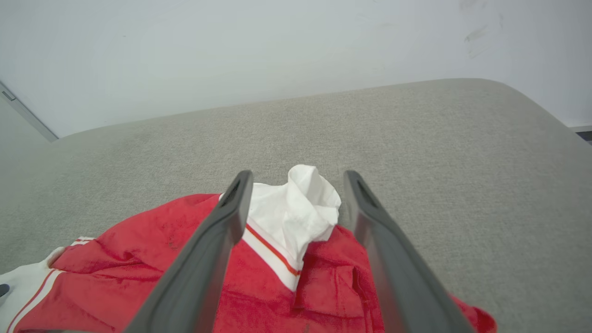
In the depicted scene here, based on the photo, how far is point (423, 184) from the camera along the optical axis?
243 millimetres

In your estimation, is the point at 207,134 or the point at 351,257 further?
the point at 207,134

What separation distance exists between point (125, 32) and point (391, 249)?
0.77 meters

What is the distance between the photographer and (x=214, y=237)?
71 mm

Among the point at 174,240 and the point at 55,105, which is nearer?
the point at 174,240

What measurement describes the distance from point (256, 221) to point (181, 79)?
0.61m

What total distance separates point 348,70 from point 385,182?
43.0 cm

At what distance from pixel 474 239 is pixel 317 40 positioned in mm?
519

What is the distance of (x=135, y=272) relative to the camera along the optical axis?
203 millimetres

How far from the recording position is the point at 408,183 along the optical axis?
247 millimetres

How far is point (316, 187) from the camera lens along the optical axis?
0.700 ft

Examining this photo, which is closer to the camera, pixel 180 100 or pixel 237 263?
pixel 237 263

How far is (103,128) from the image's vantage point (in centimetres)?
54.8

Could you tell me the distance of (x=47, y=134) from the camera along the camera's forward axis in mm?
817

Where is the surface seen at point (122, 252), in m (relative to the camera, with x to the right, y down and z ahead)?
(-0.165, 0.086, 0.211)

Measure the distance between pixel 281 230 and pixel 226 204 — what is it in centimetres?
11.3

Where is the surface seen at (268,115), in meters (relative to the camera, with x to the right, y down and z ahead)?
(-0.049, -0.087, 0.414)

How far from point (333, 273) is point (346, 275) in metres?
0.01

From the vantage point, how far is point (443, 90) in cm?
38.5

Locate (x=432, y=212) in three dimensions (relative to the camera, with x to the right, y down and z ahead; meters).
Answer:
(0.135, 0.049, 0.219)

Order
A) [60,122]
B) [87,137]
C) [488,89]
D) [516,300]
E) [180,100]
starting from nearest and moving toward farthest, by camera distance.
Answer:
[516,300] → [488,89] → [87,137] → [180,100] → [60,122]

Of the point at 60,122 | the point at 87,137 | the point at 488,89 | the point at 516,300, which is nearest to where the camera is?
the point at 516,300

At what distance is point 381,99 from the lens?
395mm
